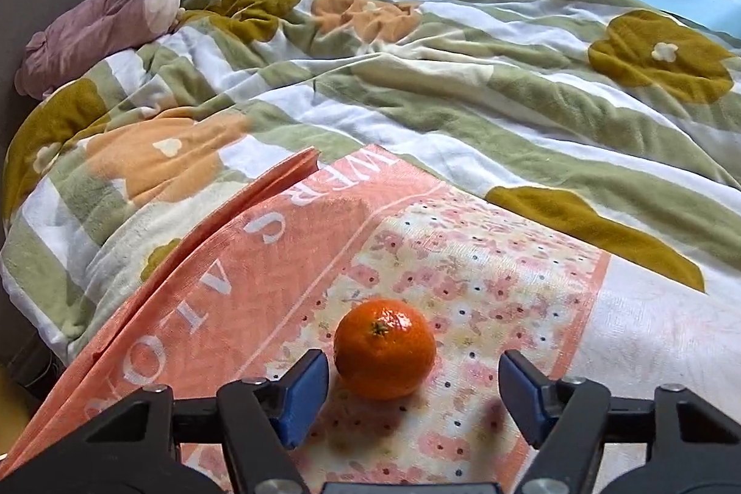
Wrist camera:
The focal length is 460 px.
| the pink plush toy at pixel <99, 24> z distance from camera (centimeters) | 68.2 |
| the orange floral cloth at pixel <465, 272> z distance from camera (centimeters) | 20.4 |
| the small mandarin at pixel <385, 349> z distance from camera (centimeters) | 15.1 |
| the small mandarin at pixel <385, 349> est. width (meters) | 0.037 |
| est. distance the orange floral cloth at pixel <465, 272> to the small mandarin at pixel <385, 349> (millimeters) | 67 |
